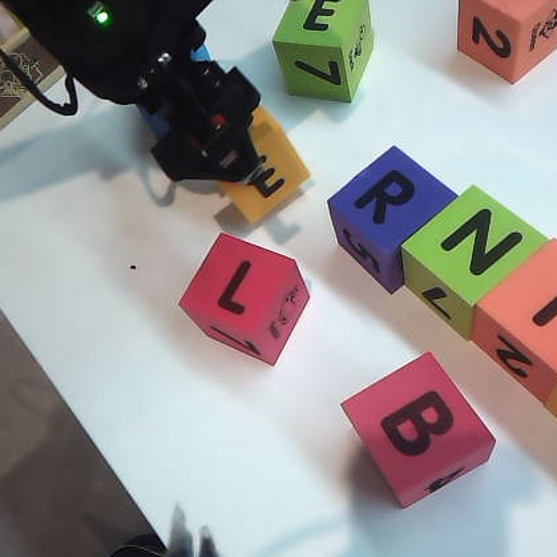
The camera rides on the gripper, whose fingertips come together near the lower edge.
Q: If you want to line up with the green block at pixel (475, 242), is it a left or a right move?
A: Right.
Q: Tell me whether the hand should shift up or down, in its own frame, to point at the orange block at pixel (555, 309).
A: Down.
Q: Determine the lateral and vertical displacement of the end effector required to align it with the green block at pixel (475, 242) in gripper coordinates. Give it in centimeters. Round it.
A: 12 cm right, 5 cm down.
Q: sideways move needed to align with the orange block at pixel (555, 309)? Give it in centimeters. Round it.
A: 15 cm right.
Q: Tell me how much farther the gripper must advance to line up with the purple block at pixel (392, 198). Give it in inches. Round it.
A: 10 in.
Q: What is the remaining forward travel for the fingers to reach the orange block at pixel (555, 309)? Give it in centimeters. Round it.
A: 19 cm.
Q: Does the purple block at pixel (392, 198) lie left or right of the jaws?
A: Right.
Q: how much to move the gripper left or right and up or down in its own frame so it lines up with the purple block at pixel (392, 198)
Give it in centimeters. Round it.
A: 8 cm right, 4 cm down.
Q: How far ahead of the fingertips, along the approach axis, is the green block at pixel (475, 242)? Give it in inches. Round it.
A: 9 in.
